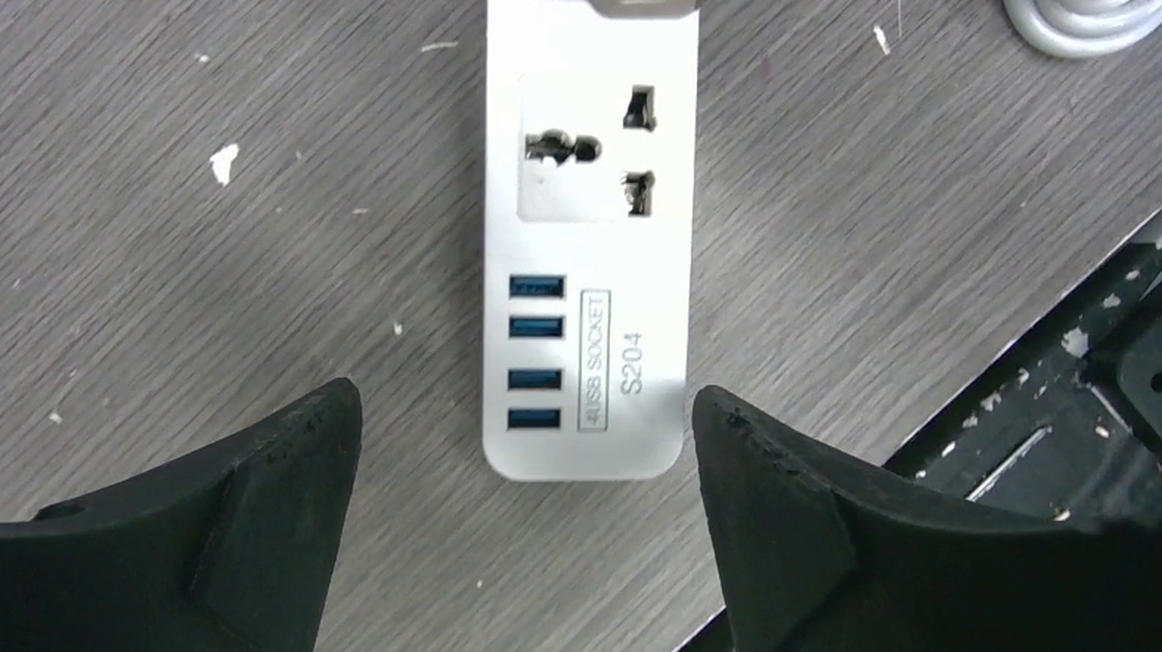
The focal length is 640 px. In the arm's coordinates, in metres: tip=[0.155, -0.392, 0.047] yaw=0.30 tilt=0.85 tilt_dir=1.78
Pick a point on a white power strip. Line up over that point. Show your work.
White power strip: at (589, 73)
Spot straight below the gripper: (524, 400)
Error right in the picture ≈ 0.015 m
Error up in the picture ≈ 0.074 m
Picture right, in the arm's axes = (cos(yaw), sin(yaw)) = (cos(0.30), sin(0.30)) = (0.955, 0.296)
Picture up, in the arm's axes = (-sin(yaw), cos(yaw)) = (-0.296, 0.955)
Move = error right × picture right + error up × picture up = 0.015 × (0.955, 0.296) + 0.074 × (-0.296, 0.955) = (-0.008, 0.075) m
Target = tip + move = (0.155, -0.392) + (-0.008, 0.075) = (0.147, -0.317) m
Length of the move = √((-0.008)² + 0.075²) = 0.075 m
Lined up to begin with (within 0.02 m)? 0.075 ≥ 0.02, so no
